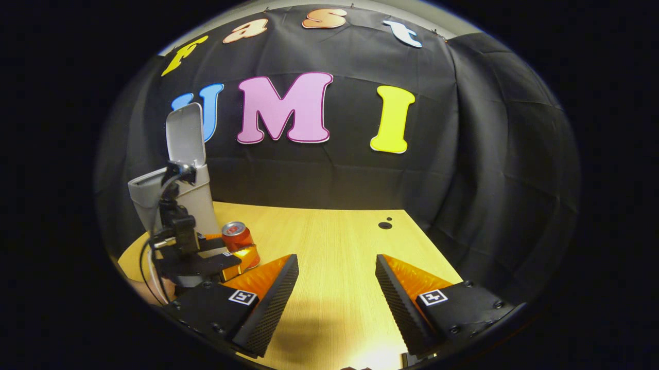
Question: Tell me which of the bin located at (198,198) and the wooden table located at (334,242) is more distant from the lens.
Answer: The wooden table

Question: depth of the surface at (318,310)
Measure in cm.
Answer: Approximately 22.9 centimeters

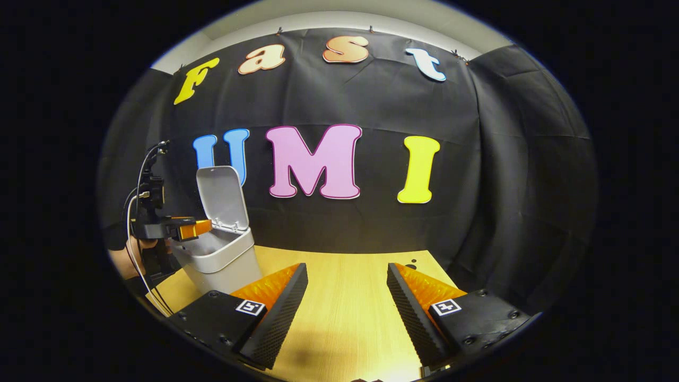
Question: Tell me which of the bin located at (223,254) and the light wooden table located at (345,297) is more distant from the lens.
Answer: The light wooden table

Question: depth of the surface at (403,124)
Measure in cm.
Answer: Approximately 53.9 centimeters

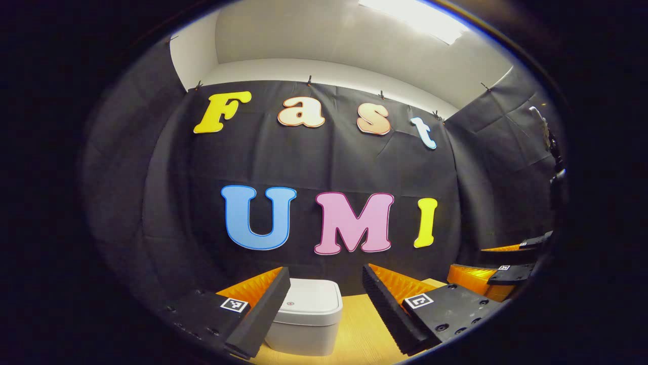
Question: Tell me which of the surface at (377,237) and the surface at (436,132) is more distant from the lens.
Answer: The surface at (436,132)

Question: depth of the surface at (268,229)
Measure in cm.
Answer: Approximately 63.3 centimeters

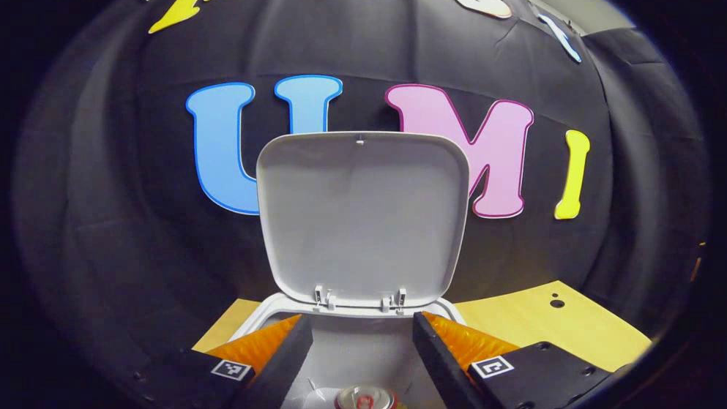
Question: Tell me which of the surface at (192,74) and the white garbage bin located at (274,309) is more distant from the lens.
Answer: The surface at (192,74)

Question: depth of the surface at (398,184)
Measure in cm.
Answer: Approximately 20.1 centimeters

